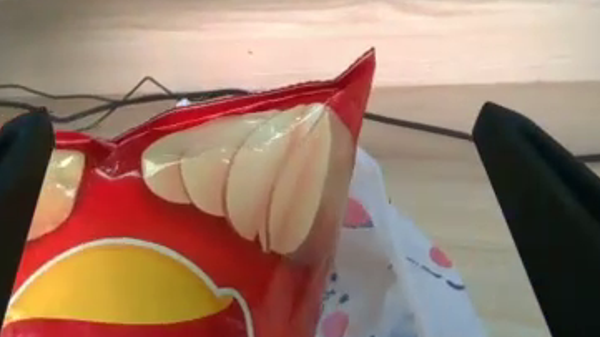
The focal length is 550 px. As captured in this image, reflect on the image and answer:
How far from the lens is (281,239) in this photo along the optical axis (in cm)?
14.1

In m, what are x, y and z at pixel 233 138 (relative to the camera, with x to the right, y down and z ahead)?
(-0.016, -0.007, 0.129)

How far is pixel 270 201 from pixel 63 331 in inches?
2.39

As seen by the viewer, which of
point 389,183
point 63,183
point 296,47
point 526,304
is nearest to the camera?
point 63,183

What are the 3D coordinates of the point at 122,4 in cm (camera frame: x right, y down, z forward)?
(-18.0, -16.7, 52.1)

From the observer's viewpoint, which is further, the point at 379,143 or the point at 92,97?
the point at 92,97

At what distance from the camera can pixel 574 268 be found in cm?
9.4

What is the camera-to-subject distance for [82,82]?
0.597m

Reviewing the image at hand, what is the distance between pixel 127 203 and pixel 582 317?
9.4 centimetres

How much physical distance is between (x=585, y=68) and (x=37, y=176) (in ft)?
1.450

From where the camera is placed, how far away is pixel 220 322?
0.456ft

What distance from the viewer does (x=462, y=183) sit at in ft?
1.227

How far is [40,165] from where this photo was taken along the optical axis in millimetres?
106

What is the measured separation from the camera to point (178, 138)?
0.128 meters

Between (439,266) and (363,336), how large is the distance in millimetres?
60

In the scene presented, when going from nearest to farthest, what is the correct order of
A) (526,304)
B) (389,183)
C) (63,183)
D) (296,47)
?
(63,183) → (526,304) → (389,183) → (296,47)

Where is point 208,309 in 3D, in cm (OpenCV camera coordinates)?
(-2.4, 3.6, 13.7)

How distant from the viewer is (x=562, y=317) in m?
0.098

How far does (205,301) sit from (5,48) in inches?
23.41

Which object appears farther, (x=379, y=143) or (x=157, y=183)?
(x=379, y=143)

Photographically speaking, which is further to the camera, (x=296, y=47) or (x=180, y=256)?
(x=296, y=47)

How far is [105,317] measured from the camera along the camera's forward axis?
13.0 cm
